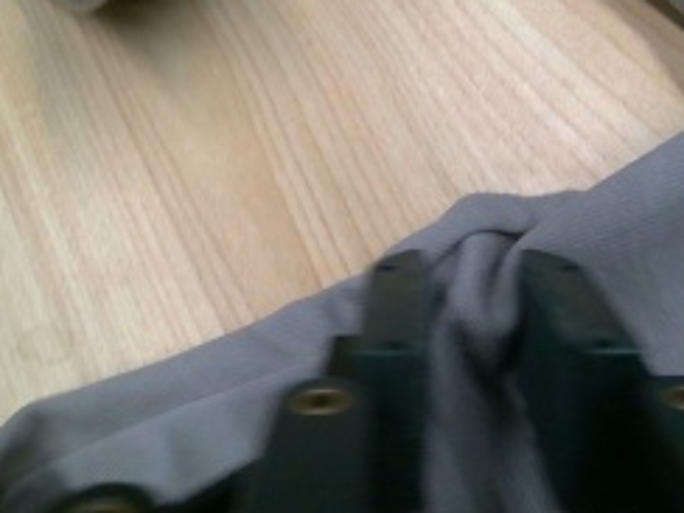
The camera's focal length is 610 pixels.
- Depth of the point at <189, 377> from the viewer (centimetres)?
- The estimated depth of the point at <189, 377> from the camera is 9.5 centimetres.
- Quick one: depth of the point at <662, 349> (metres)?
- The estimated depth of the point at <662, 349> from the camera is 0.090 metres.
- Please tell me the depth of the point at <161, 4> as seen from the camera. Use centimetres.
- The camera sees the point at <161, 4> at a depth of 15.5 centimetres.
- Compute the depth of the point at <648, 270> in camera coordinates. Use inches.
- In camera coordinates, the point at <648, 270> has a depth of 3.6 inches.
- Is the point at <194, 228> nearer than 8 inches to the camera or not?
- Yes.
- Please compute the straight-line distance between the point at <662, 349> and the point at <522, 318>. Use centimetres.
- The distance from the point at <662, 349> to the point at <522, 318> is 2.5 centimetres.
